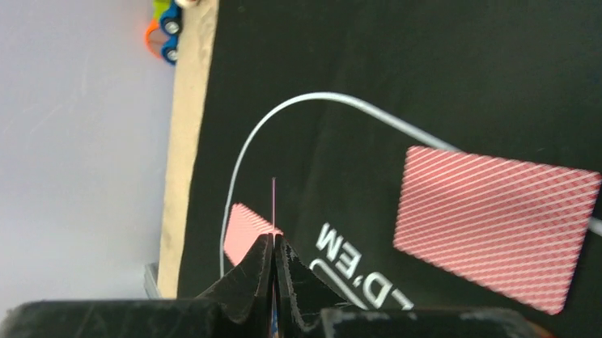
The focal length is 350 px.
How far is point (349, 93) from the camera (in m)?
0.243
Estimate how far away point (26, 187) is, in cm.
56.5
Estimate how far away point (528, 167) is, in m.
0.157
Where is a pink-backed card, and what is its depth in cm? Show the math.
Location: (494, 212)
Edges: (470, 280), (506, 159)
Apparent span = sqrt((506 - 470)^2 + (280 - 159)^2) = 126 px
Real span: about 6.4 cm
Depth = focal length * real span / apparent span = 350 * 6.4 / 126 = 17.8 cm
